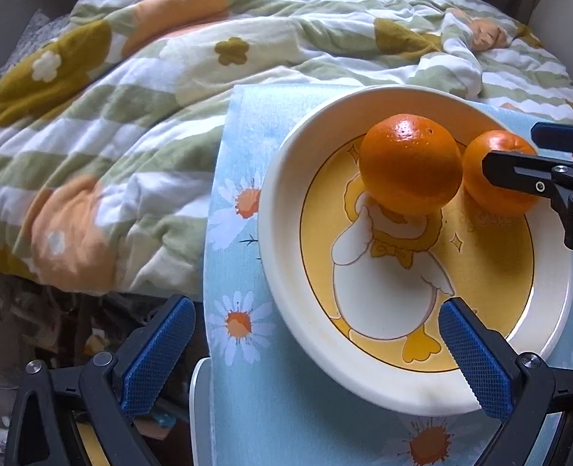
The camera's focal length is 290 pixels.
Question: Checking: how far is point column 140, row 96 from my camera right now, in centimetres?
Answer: 43.7 cm

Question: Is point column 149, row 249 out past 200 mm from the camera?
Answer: yes

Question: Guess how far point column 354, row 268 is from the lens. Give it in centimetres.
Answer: 15.4 cm

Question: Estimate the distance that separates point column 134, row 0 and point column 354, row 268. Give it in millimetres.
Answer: 854 mm

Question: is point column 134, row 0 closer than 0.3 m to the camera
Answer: no

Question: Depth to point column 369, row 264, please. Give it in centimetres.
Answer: 15.5 cm

